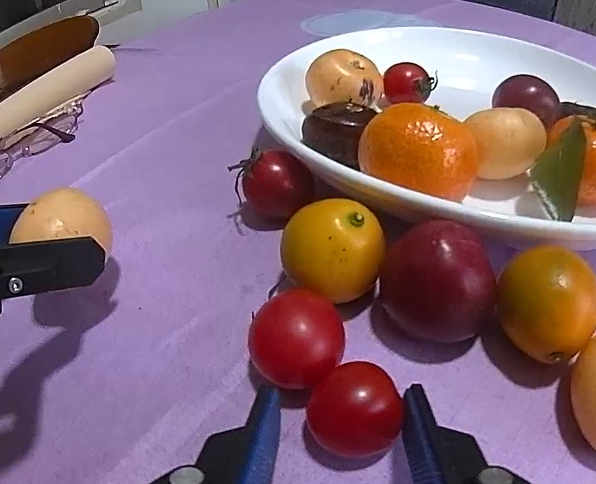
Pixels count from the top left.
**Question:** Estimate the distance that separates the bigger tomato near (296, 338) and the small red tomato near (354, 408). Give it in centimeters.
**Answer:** About 2.6 cm.

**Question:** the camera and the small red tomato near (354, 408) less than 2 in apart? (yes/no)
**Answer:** No.

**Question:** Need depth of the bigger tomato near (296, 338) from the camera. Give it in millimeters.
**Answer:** About 121 mm.

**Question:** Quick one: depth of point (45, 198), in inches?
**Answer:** About 5.9 in.

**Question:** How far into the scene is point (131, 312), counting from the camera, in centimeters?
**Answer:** About 16.8 cm.

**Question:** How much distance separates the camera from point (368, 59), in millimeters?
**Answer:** About 234 mm.

